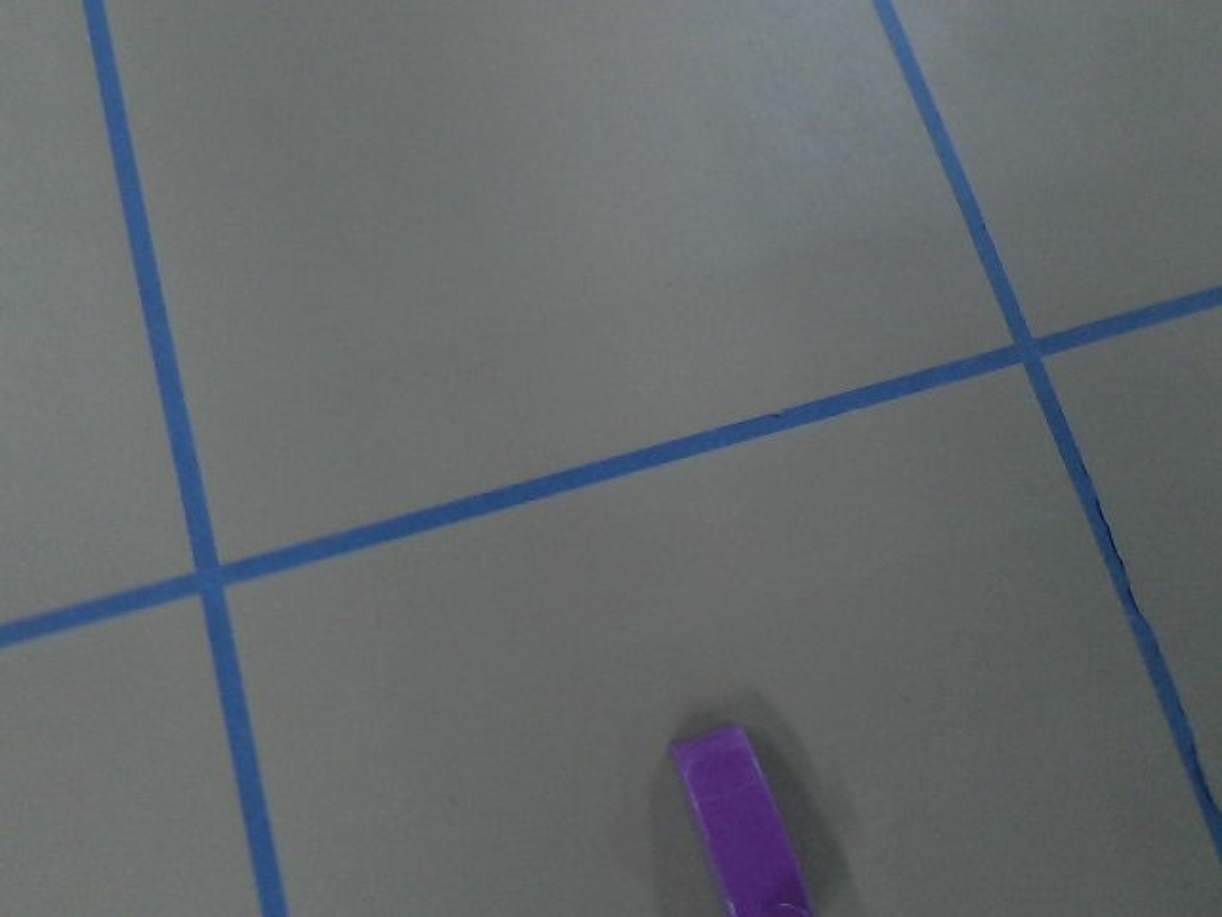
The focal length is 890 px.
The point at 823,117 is 0.0cm above the table.
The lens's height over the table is 40.4cm.
